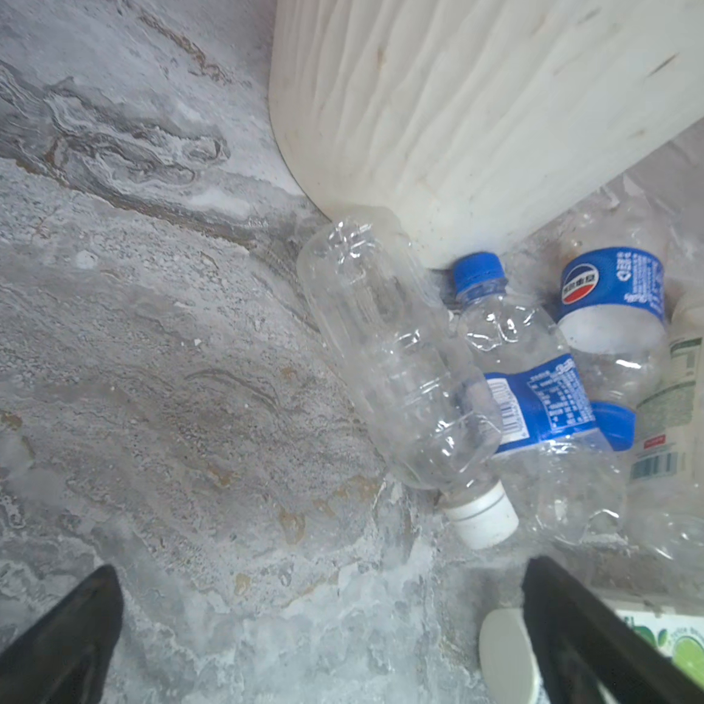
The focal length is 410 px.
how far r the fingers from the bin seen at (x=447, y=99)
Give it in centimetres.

17.1 centimetres

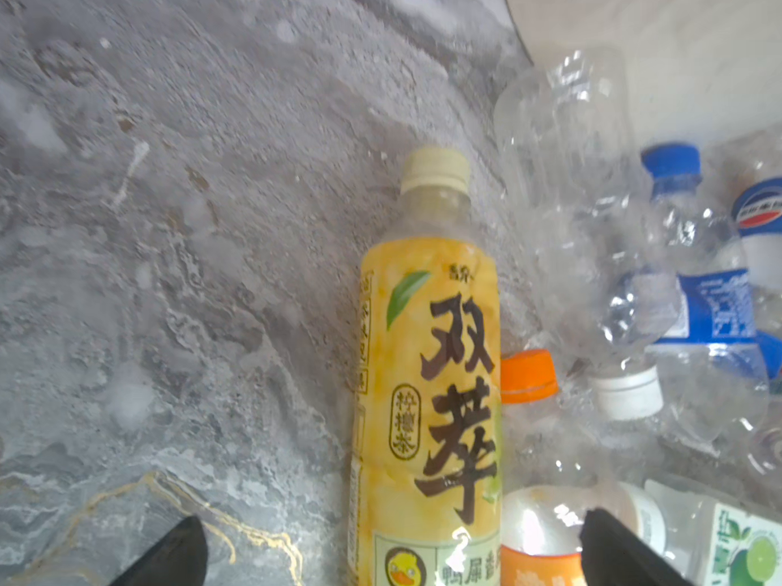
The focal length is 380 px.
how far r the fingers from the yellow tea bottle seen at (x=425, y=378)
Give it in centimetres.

5.2 centimetres

